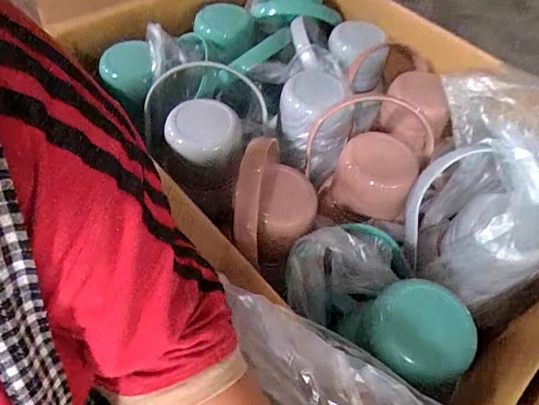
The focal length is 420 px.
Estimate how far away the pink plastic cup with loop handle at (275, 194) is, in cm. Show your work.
Edges: (271, 137), (271, 265)
Physical size ≈ 14.5 cm
Apparent size = 265 - 137 = 128 px
Distance = focal length * physical size / apparent size = 420 * 14.5 / 128 = 47.6 cm
